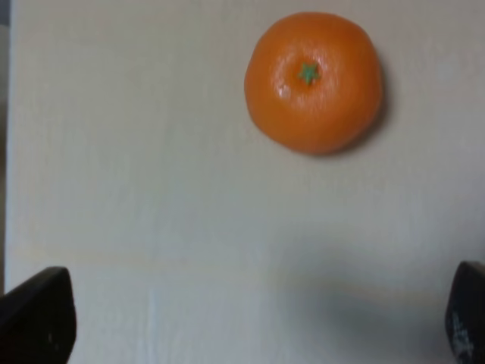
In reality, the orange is 7.5 centimeters wide.
